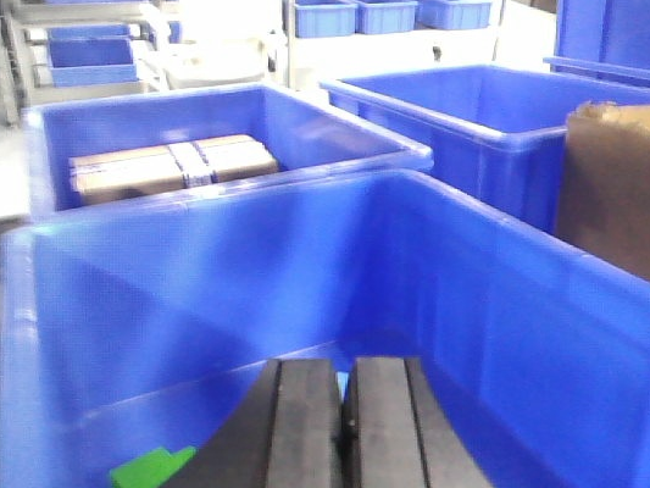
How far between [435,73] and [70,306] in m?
0.783

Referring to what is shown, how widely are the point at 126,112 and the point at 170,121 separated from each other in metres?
0.063

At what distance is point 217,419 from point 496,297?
238mm

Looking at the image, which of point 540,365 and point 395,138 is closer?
point 540,365

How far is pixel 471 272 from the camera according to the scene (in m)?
0.464

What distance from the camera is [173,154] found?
0.866 m

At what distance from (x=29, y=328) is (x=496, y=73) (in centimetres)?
93.9

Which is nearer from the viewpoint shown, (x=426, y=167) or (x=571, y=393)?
(x=571, y=393)

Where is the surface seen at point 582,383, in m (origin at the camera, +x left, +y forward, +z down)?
(-0.162, 0.383, 0.088)

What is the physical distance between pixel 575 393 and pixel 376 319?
222mm

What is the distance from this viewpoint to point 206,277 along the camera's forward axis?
49.1 cm

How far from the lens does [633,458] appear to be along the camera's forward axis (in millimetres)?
358

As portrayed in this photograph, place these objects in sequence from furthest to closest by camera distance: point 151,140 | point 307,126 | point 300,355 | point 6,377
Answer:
point 151,140, point 307,126, point 300,355, point 6,377

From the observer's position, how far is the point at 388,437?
0.293 feet

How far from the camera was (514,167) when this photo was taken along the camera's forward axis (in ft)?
2.067

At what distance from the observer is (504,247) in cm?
42.7

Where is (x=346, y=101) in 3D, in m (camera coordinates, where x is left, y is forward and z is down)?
(-0.033, 0.918, -0.218)

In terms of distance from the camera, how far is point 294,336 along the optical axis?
1.810 feet

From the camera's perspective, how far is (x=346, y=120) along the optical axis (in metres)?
0.704

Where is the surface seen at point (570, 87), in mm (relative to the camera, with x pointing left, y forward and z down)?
(-379, 930, -243)

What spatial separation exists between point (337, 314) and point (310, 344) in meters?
0.038

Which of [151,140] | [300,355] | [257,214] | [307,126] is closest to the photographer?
[257,214]

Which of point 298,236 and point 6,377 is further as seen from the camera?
point 298,236
